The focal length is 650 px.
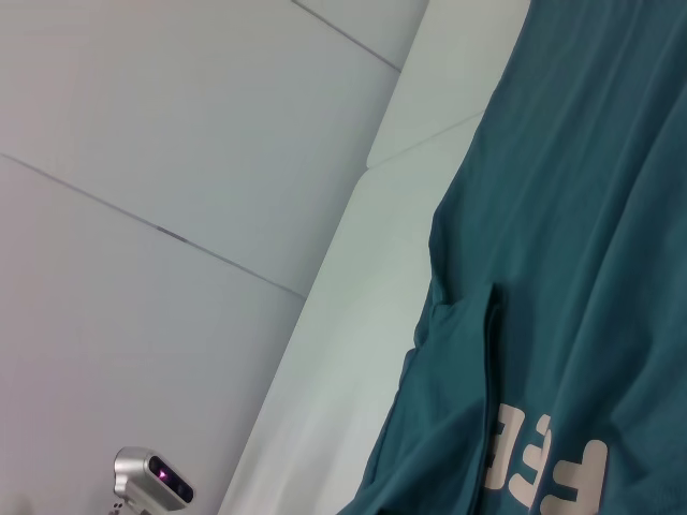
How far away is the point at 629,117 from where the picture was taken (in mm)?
451

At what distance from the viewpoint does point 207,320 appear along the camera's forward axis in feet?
3.094

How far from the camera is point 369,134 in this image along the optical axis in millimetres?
1029

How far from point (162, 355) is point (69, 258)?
0.598ft

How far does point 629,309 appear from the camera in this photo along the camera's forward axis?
1.203 feet

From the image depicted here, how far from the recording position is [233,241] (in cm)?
95.7

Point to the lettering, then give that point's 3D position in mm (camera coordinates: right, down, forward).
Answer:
(542, 456), at (107, 109, 363)

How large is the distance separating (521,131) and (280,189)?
0.477 m

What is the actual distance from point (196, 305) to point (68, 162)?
25.8 centimetres

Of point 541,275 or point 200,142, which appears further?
point 200,142

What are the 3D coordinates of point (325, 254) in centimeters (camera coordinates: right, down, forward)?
(-3.7, -0.9, 100.2)

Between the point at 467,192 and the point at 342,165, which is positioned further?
the point at 342,165

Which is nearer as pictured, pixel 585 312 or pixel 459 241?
pixel 585 312

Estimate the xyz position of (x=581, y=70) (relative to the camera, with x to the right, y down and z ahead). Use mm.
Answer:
(188, -154, 532)

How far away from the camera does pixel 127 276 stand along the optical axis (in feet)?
2.969

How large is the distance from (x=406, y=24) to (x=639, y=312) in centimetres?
80.6

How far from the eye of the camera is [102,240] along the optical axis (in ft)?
2.931

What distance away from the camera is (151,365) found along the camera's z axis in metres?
0.915
